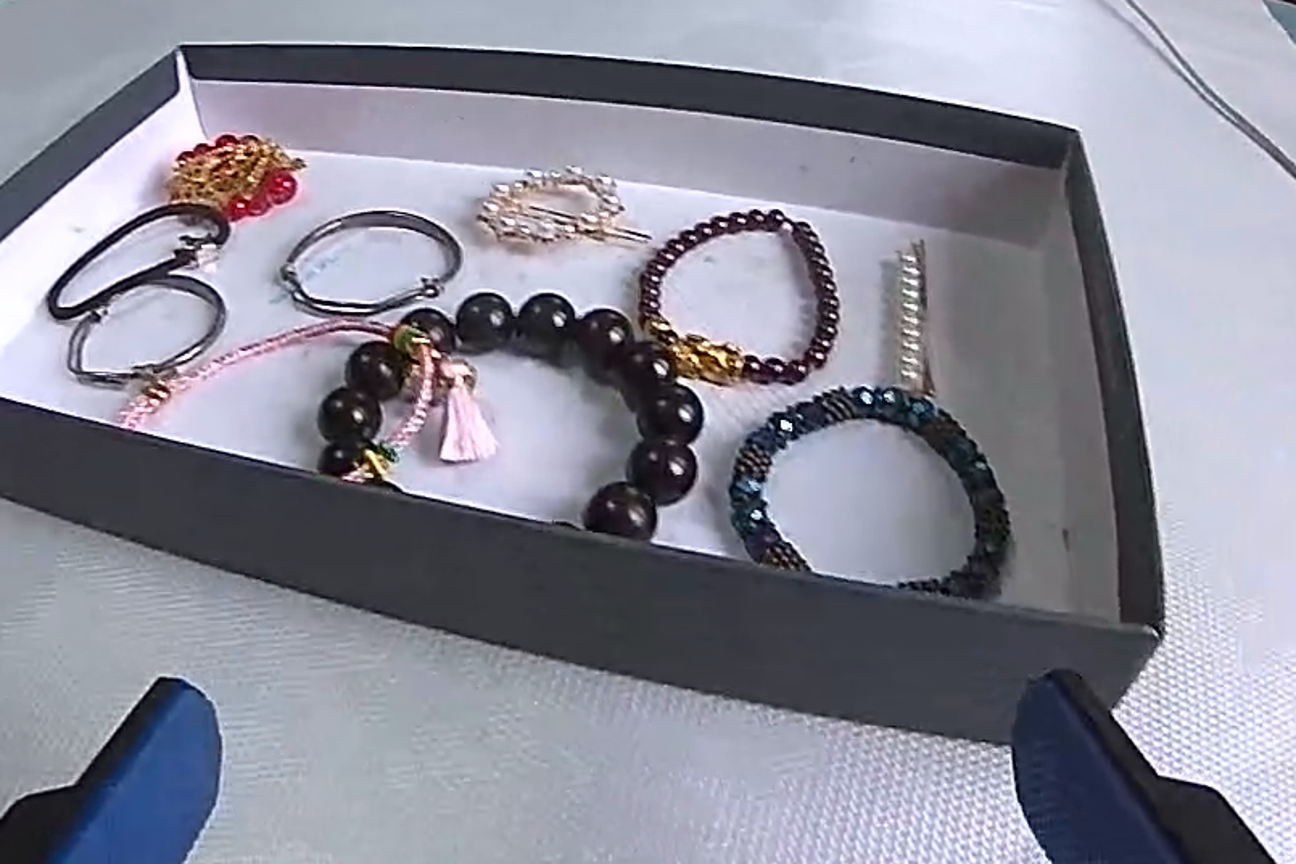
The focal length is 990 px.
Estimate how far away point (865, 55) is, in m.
0.374
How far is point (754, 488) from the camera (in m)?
0.201
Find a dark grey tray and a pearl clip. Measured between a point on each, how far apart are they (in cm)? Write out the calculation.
Dark grey tray: pixel (520, 594), depth ≈ 16.7 cm
Pearl clip: pixel (553, 208), depth ≈ 28.8 cm
Offset in the image plane ≈ 9.2 cm
Depth offset = 28.8 - 16.7 = 12.1 cm
Total distance = √(offset in the image plane² + depth offset²) = √(9.2² + 12.1²) = 15.2 cm
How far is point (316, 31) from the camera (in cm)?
41.3
